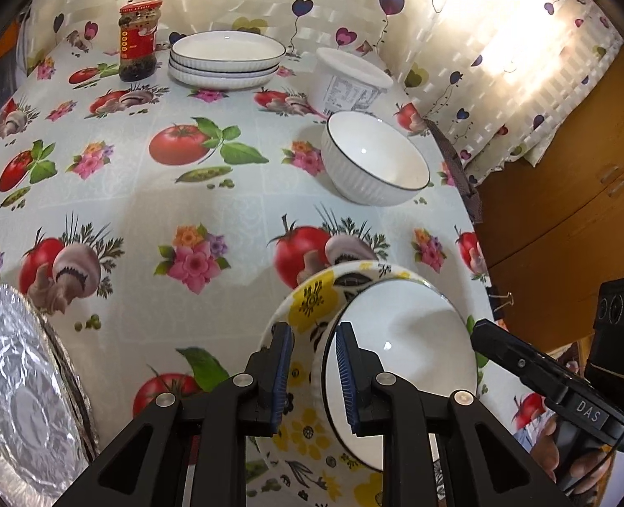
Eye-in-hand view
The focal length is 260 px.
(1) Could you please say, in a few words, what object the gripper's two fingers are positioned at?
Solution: The rim of a white bowl
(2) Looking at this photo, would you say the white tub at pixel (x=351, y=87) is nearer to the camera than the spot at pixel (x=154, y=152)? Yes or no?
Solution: no
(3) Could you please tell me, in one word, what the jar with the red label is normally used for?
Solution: Storage
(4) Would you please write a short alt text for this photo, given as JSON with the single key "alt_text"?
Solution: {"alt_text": "A black robotic gripper over a table set with white dishes and a jar, on a cloth printed with tomatoes, mushrooms and flowers."}
